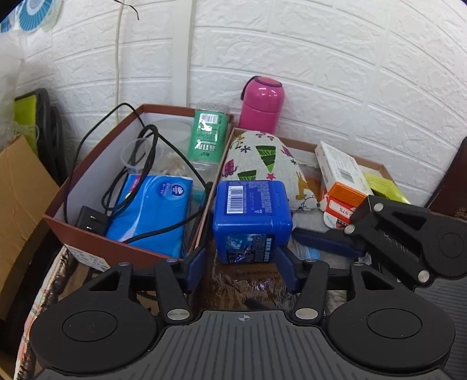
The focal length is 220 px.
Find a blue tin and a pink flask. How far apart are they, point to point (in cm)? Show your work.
Blue tin: at (252, 221), depth ≈ 15.2 cm
Pink flask: at (263, 104), depth ≈ 30.7 cm
Difference in the image plane ≈ 16.0 cm
Depth difference = 30.7 − 15.2 = 15.5 cm
Distance = √(difference in the image plane² + depth difference²) = √(16.0² + 15.5²) = 22.3 cm
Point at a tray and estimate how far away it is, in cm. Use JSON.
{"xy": [376, 167], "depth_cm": 31.8}
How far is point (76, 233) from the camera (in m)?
0.17
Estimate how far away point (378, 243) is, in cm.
11.5
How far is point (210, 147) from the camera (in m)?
0.32
